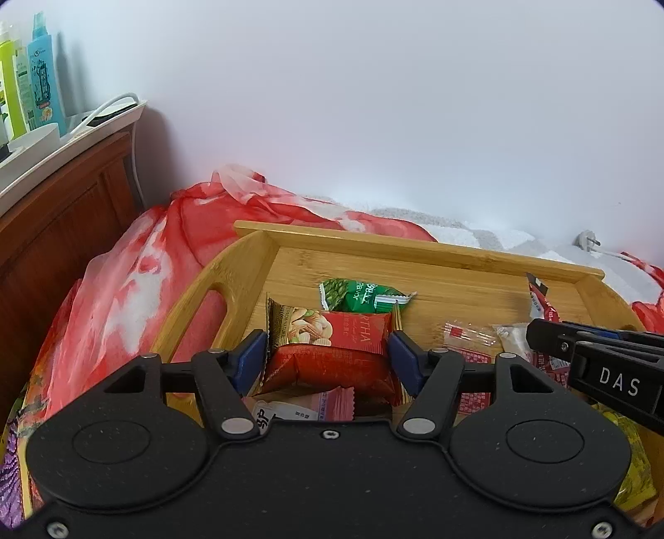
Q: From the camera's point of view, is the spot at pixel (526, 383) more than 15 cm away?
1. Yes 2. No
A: 2. No
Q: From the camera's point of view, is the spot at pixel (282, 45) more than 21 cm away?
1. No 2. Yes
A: 2. Yes
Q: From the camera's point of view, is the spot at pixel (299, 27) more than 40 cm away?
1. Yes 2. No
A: 2. No
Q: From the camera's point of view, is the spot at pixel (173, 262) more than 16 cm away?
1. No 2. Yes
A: 2. Yes
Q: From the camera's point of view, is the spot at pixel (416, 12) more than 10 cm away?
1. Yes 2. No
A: 1. Yes
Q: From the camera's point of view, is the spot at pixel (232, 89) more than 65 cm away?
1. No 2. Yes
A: 1. No
